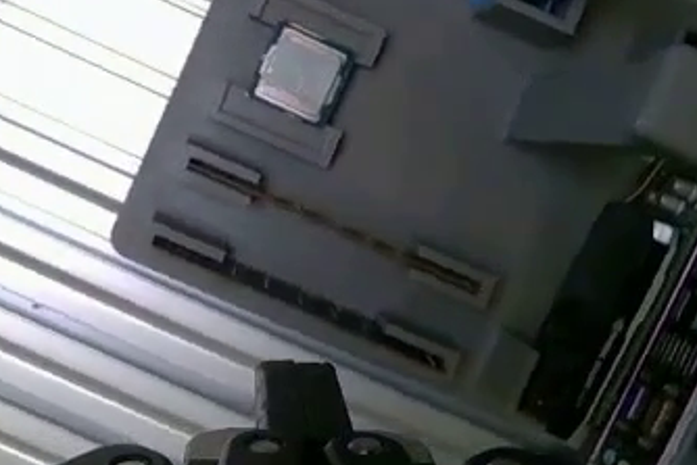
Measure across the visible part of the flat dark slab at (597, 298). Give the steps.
Real span ≈ 9.2 cm
Opposite edges: (536, 418), (646, 205)
Span in the image = √((646 − 536)² + (418 − 205)²) = 240 px
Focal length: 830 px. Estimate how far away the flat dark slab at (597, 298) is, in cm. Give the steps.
Depth = focal length × real span / span in the image = 830 × 9.2 / 240 = 31.8 cm
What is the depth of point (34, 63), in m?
0.369
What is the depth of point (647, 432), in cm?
33.8
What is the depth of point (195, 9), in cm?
37.0
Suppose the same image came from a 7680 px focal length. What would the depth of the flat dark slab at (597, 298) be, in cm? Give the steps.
Depth = focal length × real span / span in the image = 7680 × 9.2 / 240 = 294.4 cm
